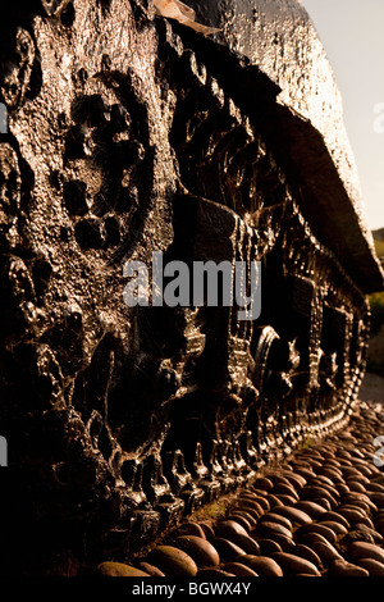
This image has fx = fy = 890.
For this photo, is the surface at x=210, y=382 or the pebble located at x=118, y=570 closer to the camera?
Between the surface at x=210, y=382 and the pebble located at x=118, y=570, the one more in the foreground is the pebble located at x=118, y=570.
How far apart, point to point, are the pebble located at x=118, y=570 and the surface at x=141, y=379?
Going straight from the pebble located at x=118, y=570 to the surface at x=141, y=379 covers 0.33 metres.
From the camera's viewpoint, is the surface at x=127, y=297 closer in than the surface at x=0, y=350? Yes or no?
No
